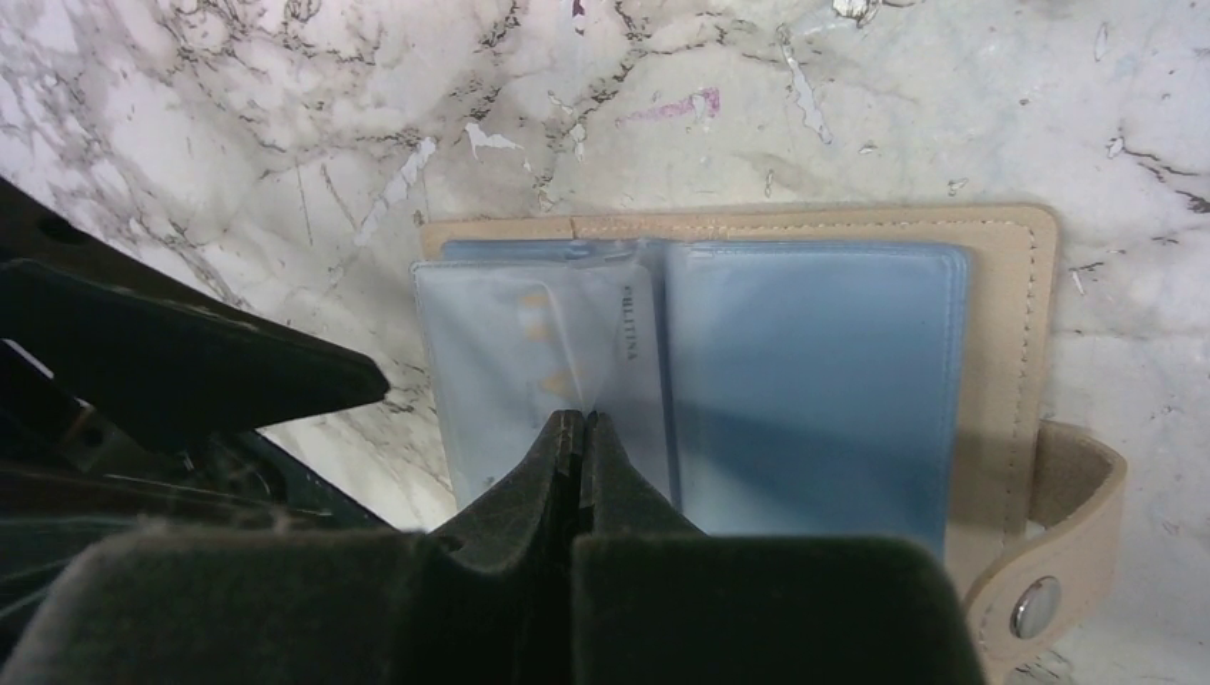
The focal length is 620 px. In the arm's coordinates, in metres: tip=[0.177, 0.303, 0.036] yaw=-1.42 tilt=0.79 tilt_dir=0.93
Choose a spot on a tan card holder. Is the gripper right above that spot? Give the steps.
Tan card holder: at (1039, 474)
Where the gripper would land: (639, 391)
Offset right in the image ≈ 0.090 m
Offset up in the image ≈ 0.006 m, after correcting for the viewing angle (in raw pixels, the point is below the landing spot)
Image right, in the arm's axes = (cos(yaw), sin(yaw)) = (cos(-1.42), sin(-1.42)) = (0.150, -0.989)
Image up, in the arm's axes = (-sin(yaw), cos(yaw)) = (0.989, 0.150)
Move = offset right × image right + offset up × image up = 0.090 × (0.150, -0.989) + 0.006 × (0.989, 0.150) = (0.019, -0.088) m
New position = tip + move = (0.177, 0.303) + (0.019, -0.088) = (0.196, 0.215) m
Length of the move = √(0.019² + (-0.088)²) = 0.090 m
Lined up (within 0.02 m)? 0.090 ≥ 0.02, so no
